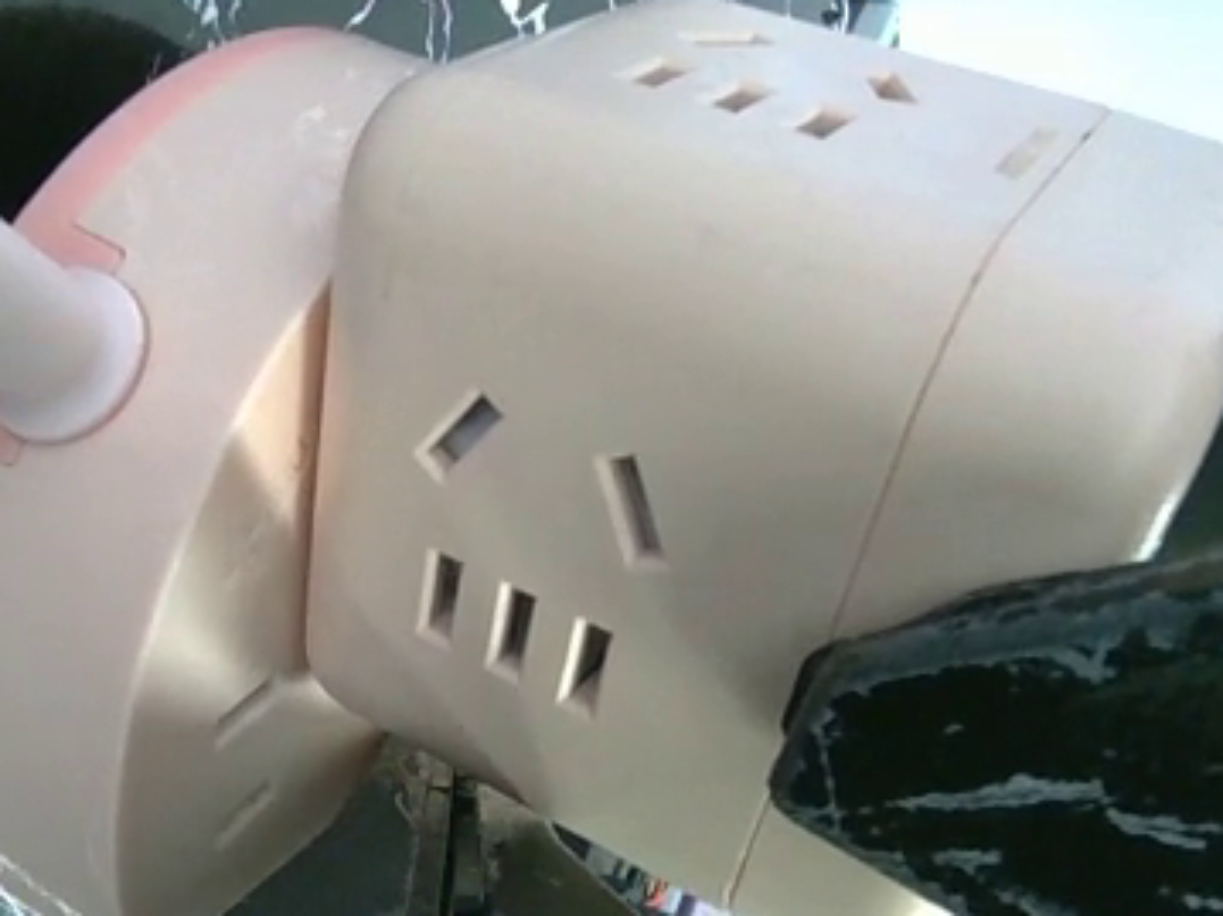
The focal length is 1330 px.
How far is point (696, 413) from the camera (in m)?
0.085
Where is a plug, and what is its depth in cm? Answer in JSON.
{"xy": [754, 338], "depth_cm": 8.1}
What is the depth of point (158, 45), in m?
0.134
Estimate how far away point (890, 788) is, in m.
0.080
